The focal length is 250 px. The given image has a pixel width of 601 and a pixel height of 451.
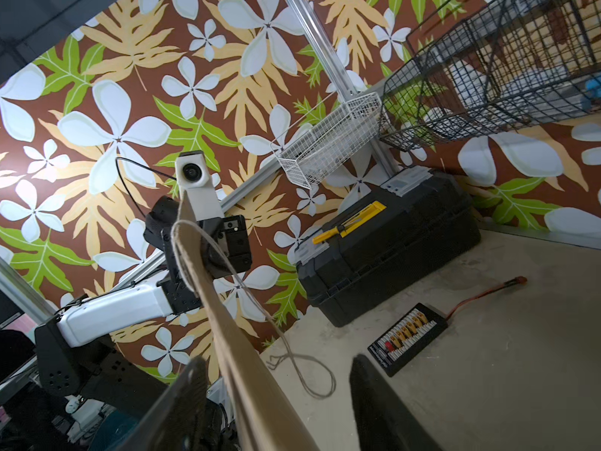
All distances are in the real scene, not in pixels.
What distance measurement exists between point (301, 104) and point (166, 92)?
14.77 inches

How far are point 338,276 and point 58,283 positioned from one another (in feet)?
2.434

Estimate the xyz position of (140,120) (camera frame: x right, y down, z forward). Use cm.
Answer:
(-42.5, -25.8, 62.8)

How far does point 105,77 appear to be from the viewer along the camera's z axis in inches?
23.29

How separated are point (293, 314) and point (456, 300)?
1.556 feet

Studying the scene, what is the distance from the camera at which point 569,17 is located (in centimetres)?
34.9

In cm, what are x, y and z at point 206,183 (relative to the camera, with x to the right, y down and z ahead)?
(-11.4, -4.6, 29.3)

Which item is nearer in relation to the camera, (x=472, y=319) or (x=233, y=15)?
(x=472, y=319)

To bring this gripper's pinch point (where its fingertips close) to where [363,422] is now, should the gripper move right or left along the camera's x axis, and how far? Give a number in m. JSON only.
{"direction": "right", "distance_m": 0.029}

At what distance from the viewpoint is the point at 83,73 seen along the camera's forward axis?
0.576 m

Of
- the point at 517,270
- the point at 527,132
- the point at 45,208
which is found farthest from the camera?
the point at 45,208

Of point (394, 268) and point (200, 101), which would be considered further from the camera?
point (200, 101)

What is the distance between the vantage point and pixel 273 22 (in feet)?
2.290

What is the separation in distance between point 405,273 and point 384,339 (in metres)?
0.158

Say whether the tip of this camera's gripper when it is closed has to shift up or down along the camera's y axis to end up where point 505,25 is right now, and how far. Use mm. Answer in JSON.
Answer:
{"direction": "up", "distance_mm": 309}

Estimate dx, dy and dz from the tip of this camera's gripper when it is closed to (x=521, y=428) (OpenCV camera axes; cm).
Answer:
(27.8, 18.3, 24.6)

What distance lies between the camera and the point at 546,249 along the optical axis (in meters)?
0.513

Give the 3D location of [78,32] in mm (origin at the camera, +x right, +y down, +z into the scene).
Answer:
(-540, -436, 561)

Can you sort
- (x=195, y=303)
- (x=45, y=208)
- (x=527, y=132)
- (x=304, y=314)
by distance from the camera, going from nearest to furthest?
(x=195, y=303)
(x=527, y=132)
(x=45, y=208)
(x=304, y=314)

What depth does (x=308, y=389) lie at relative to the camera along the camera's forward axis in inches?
21.39

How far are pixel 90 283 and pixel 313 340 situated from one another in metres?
0.629

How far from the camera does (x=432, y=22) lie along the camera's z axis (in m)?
0.475

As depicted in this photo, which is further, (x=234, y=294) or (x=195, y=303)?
(x=234, y=294)

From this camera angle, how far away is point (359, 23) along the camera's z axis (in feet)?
1.971

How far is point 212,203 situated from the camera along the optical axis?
294 mm

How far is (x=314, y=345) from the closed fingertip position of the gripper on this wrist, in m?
0.619

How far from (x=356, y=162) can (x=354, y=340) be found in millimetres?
498
